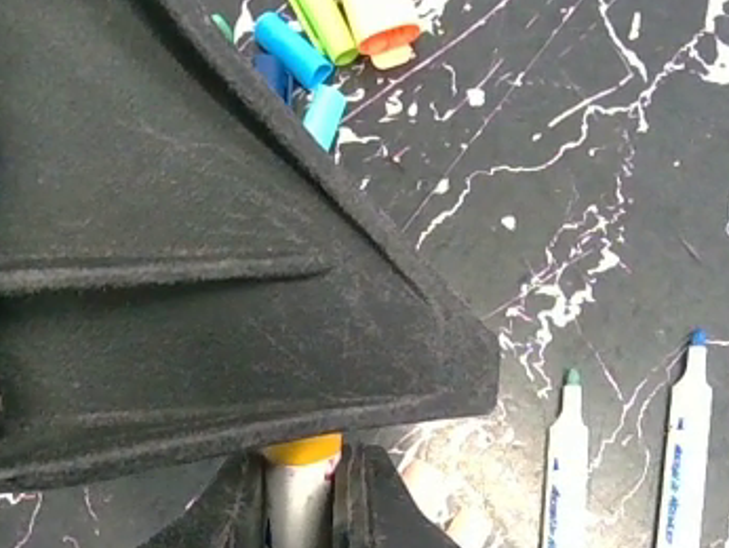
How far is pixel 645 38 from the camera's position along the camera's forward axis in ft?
1.028

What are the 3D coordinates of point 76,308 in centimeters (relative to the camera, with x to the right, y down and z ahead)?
(-3.5, 0.4, 10.1)

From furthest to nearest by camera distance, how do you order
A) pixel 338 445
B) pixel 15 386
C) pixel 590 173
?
pixel 590 173 > pixel 338 445 > pixel 15 386

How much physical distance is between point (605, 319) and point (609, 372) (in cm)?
1.8

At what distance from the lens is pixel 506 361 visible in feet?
0.930

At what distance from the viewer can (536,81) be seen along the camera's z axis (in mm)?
310

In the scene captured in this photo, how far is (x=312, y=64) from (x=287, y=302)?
20.6cm

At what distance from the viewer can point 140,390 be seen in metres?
0.106

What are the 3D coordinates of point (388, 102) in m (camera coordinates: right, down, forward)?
(0.009, -0.062, 0.310)

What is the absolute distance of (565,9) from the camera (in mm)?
317

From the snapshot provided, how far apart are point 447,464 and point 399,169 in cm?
10.6

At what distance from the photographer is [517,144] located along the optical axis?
30.4 centimetres

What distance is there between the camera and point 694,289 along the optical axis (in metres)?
0.288

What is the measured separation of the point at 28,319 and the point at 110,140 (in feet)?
0.078

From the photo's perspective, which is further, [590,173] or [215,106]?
[590,173]

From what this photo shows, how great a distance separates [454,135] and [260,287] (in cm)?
20.7

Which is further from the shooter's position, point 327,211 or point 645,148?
point 645,148

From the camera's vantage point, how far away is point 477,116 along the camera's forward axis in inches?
12.10

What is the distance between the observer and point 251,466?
4.89 inches

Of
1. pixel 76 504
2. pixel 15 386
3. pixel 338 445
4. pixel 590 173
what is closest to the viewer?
pixel 15 386

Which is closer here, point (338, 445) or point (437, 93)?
point (338, 445)

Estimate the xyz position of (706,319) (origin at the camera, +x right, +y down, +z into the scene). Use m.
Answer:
(0.117, 0.016, 0.285)
